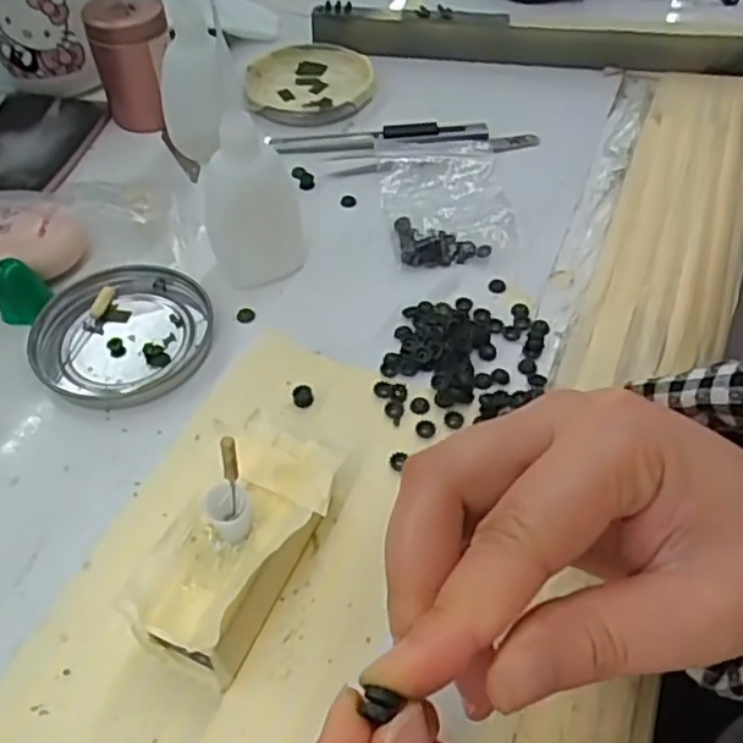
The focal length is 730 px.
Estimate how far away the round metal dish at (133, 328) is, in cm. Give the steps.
Opposite edges: (27, 336), (212, 336)
True span ~ 8.4 cm
Span in the image = 212 - 27 = 185 px
Distance from the camera = focal length * true span / span in the image = 730 * 8.4 / 185 = 33.1 cm
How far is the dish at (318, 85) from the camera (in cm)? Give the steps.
Opposite edges: (244, 83), (375, 83)
True span ~ 8.3 cm
Span in the image = 375 - 244 = 131 px
Distance from the camera = focal length * true span / span in the image = 730 * 8.3 / 131 = 46.3 cm
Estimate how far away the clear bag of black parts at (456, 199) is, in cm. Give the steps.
Opposite edges: (380, 206), (512, 206)
True span ~ 7.0 cm
Span in the image = 512 - 380 = 132 px
Distance from the camera = focal length * true span / span in the image = 730 * 7.0 / 132 = 38.7 cm
